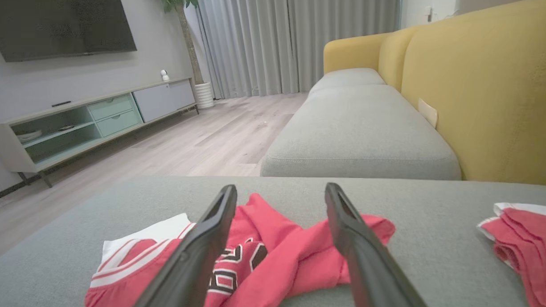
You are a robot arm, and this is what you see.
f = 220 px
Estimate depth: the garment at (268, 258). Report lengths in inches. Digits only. 9
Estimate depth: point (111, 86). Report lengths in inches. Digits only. 96
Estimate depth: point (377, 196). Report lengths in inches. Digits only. 14
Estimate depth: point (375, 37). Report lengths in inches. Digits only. 97
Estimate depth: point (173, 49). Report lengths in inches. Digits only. 131
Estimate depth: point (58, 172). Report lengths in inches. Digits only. 73
